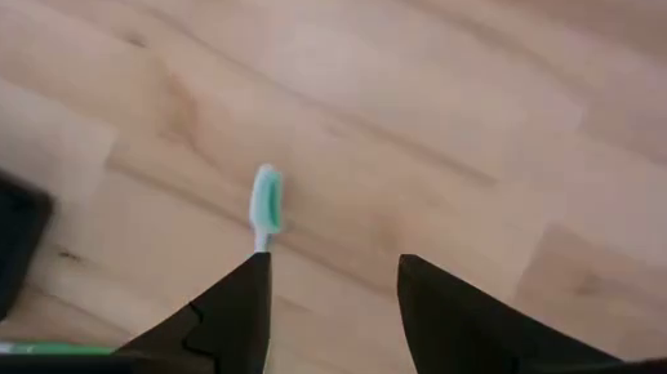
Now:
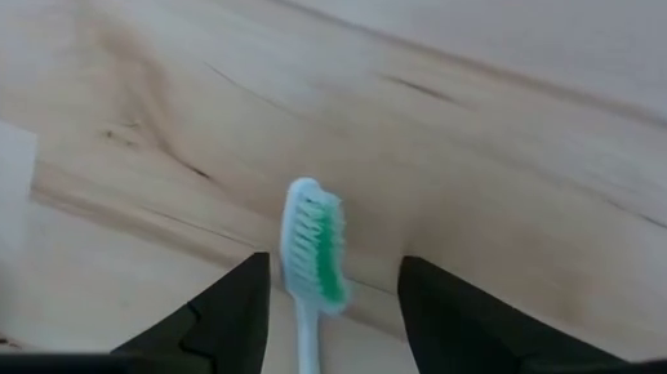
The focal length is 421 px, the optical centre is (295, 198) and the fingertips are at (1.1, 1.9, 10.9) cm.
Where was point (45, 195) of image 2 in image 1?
[116, 164]
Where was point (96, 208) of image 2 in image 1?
[146, 175]
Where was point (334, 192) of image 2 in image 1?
[282, 174]
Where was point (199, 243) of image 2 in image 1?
[204, 199]
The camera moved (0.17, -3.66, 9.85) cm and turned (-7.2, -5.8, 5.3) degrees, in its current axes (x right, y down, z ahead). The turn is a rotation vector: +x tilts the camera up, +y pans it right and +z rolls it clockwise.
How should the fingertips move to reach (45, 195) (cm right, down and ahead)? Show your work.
Match in image 1: (116, 164)
Lens distortion: small
Without the rotation = (116, 164) rotated by (7.2, 5.8, -5.3) degrees = (157, 127)
Parallax in x = 157 - 45 = 112 px
Pixels from centre = 157 - 295 = -138 px
Depth = (focal length * move right - pixels from centre * move ahead) / parallax = (421 * 0.17 - (-138) * 9.85) / 112 = (71.57 - (-1359.3)) / 112 = 1430.87 / 112 = 12.8 cm
Right of the camera = (x - centre x) * depth / focal length = (45 - 295) * 12.8 / 421 = -7.6 cm
Down from the camera = (y - centre y) * depth / focal length = (195 - 198) * 12.8 / 421 = -0.1 cm
From the fingertips = (right, down, depth) - fingertips = (-7.6, -0.1, 12.8) - (1.1, 1.9, 10.9) = (-8.7, -2.0, 1.9) cm
If I closed now, would that point be between the fingertips? no
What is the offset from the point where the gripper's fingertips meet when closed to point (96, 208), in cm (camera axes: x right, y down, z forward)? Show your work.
Match in image 1: (146, 175)
Lens distortion: small
Without the rotation = (146, 175) rotated by (7.2, 5.8, -5.3) degrees = (187, 135)
Parallax in x = 187 - 96 = 91 px
Pixels from centre = 187 - 295 = -108 px
Depth = (focal length * move right - pixels from centre * move ahead) / parallax = (421 * 0.17 - (-108) * 9.85) / 91 = (71.57 - (-1063.8)) / 91 = 1135.37 / 91 = 12.5 cm
Right of the camera = (x - centre x) * depth / focal length = (96 - 295) * 12.5 / 421 = -5.9 cm
Down from the camera = (y - centre y) * depth / focal length = (208 - 198) * 12.5 / 421 = 0.3 cm
From the fingertips = (right, down, depth) - fingertips = (-5.9, 0.3, 12.5) - (1.1, 1.9, 10.9) = (-7.0, -1.6, 1.6) cm
If I closed now, would that point be between the fingertips? no
